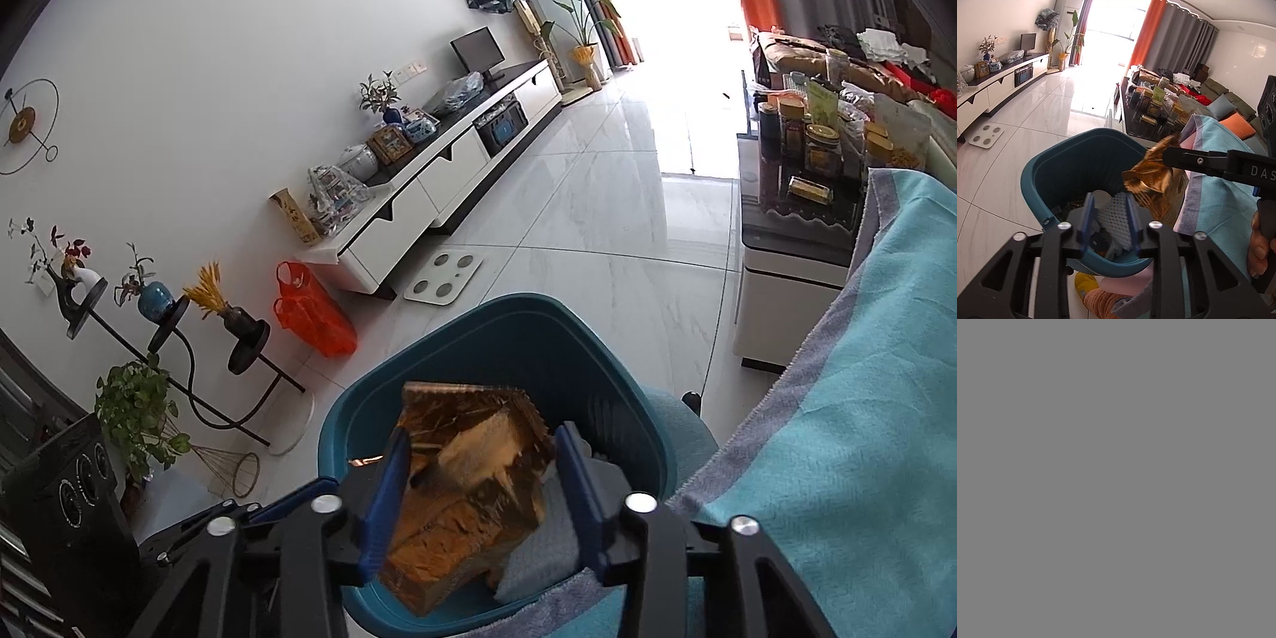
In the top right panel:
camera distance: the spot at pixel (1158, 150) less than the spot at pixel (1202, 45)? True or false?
true
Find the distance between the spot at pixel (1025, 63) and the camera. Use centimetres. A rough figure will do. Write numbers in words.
one hundred thirty-four centimetres
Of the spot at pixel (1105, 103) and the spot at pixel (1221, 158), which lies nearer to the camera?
the spot at pixel (1221, 158)
